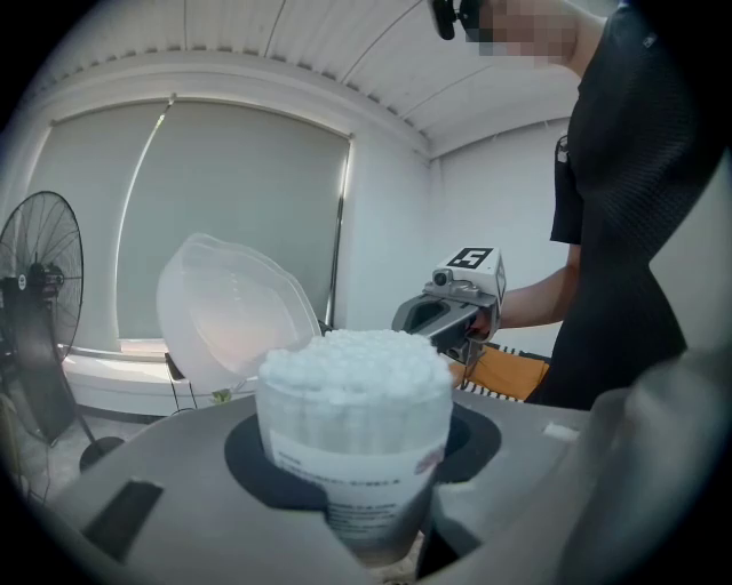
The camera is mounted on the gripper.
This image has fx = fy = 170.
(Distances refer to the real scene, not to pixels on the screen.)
Question: Calculate the distance from the spot at (332, 215) to the spot at (466, 269).
Answer: 5.0 ft

Question: What is the distance between the camera and the spot at (442, 321)?
Answer: 0.6 ft

Question: Along the viewing direction, how far away is the spot at (308, 237)?
Answer: 4.6 ft

Question: What is the Euclidean distance between the spot at (442, 321) and the spot at (411, 258)?
Answer: 5.5 ft

Question: The spot at (294, 256) — depth?
Answer: 4.5 ft

Question: Estimate how far the spot at (455, 247) lies from the spot at (308, 237) in the physical scene.
Answer: 4.9 ft

